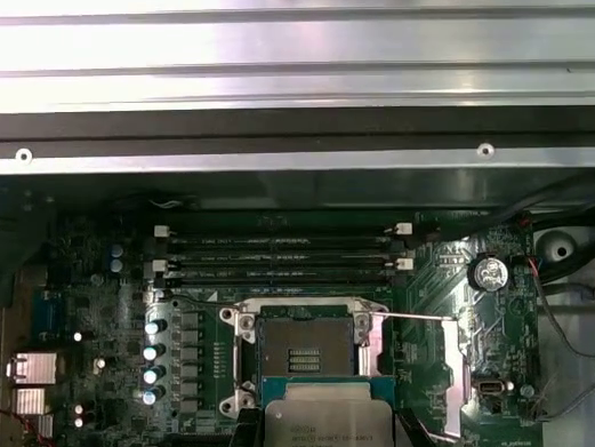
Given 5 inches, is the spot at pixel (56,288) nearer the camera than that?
nope
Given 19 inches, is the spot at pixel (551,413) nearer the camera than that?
yep
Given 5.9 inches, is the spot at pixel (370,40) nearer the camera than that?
nope
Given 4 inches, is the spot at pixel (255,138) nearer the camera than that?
nope
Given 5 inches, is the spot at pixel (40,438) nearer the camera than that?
nope
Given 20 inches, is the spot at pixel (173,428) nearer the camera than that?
yep
